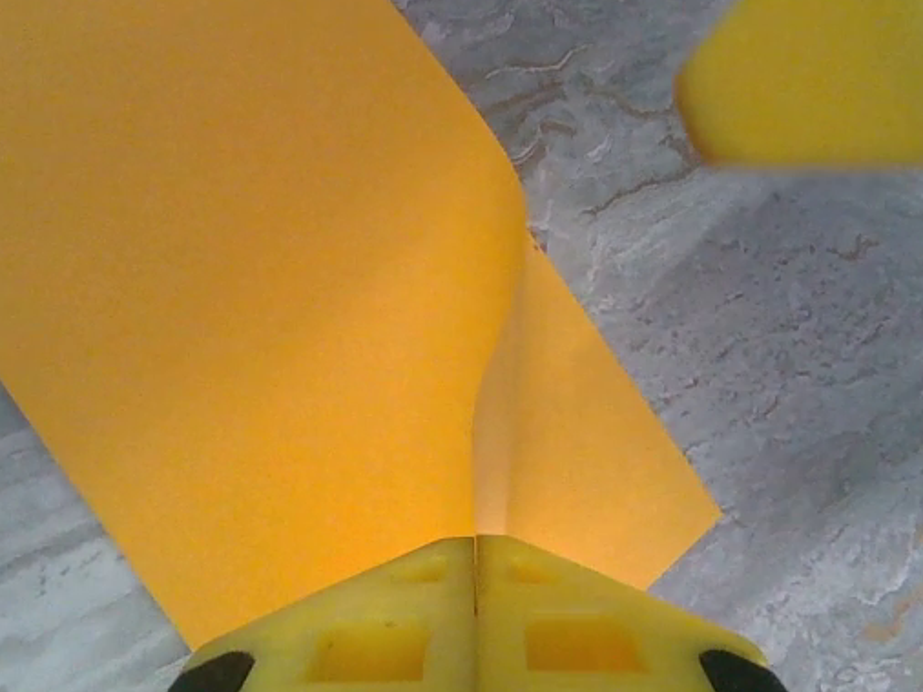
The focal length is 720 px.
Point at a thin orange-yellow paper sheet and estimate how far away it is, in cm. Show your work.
Position in the image: (219, 221)
Edge pixels: (15, 397), (455, 87)
Span in pixels = sqrt((455 - 15)**2 + (397 - 87)**2) = 538 px
Actual span ~ 10.4 cm
Depth = focal length * actual span / span in pixels = 720 * 10.4 / 538 = 13.9 cm
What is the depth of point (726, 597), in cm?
15.2
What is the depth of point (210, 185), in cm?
13.8
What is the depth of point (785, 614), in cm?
15.5
